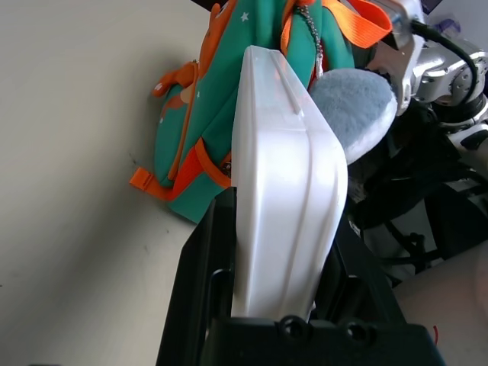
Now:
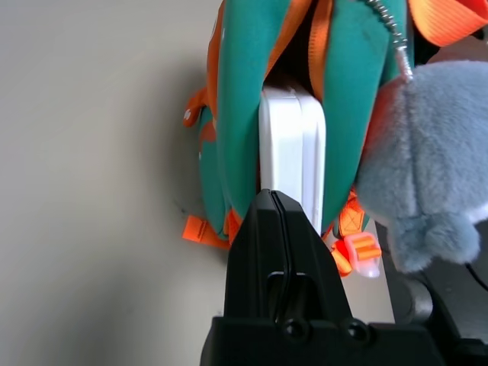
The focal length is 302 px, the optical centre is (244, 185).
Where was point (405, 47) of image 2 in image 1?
[321, 55]
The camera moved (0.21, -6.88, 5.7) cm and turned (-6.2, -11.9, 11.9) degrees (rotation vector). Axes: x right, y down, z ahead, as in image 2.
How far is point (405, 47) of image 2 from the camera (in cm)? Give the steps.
Same point in image 1: (321, 55)
Lens distortion: small
Without the rotation = (321, 55) rotated by (6.2, 11.9, -11.9) degrees = (362, -19)
Shift in y = -19 - 47 = -66 px
Pixels from centre = -19 - 185 = -204 px
Depth = (focal length * move down - pixels from centre * move ahead) / shift = (302 * (-6.88) - (-204) * 5.7) / (-66) = (-2077.76 - (-1162.8)) / (-66) = -914.96 / (-66) = 13.9 cm
